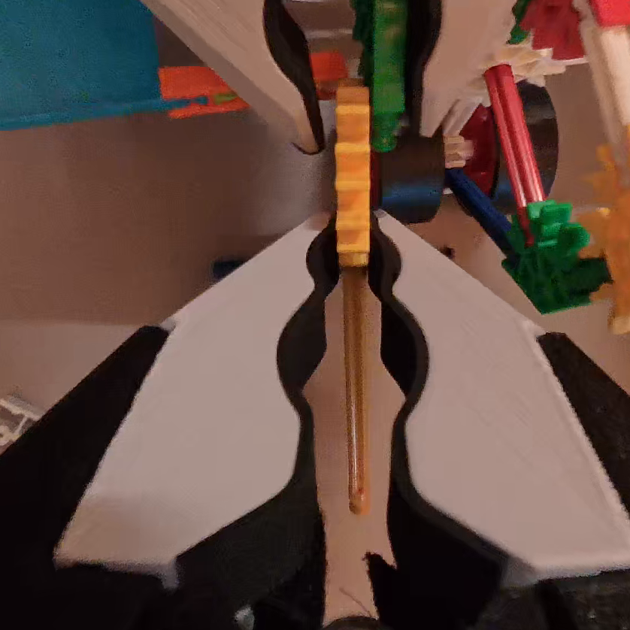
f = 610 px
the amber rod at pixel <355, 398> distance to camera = 150 millimeters
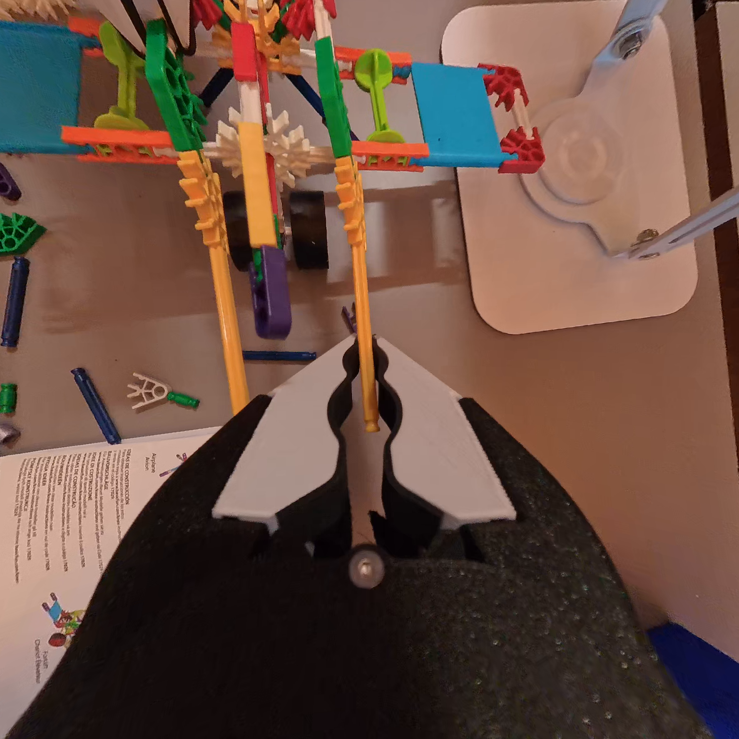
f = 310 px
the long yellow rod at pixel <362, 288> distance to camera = 126 millimeters
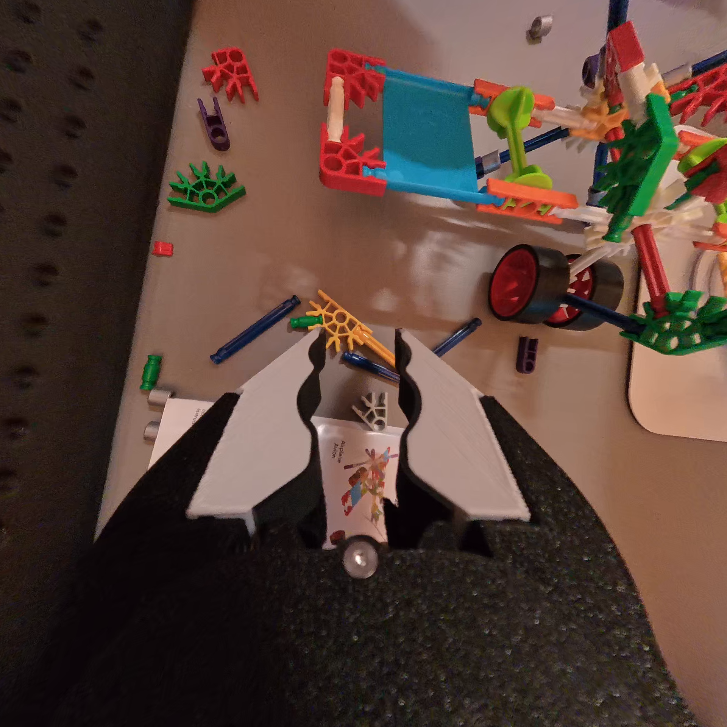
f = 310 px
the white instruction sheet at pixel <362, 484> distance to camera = 165 millimeters
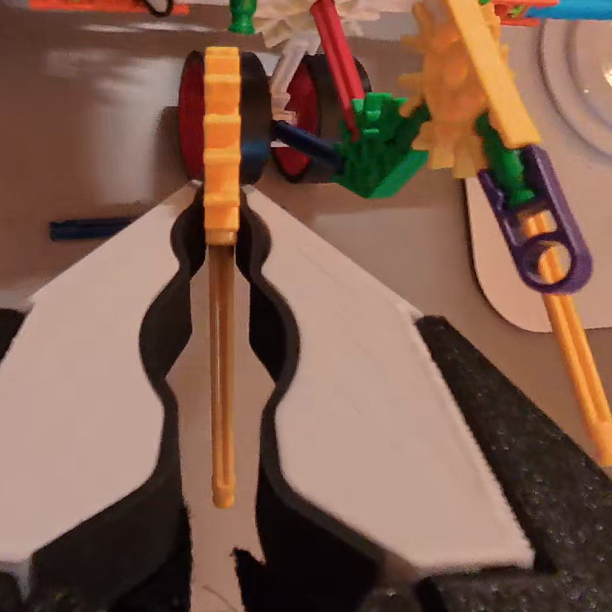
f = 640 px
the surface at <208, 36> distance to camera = 224 millimeters
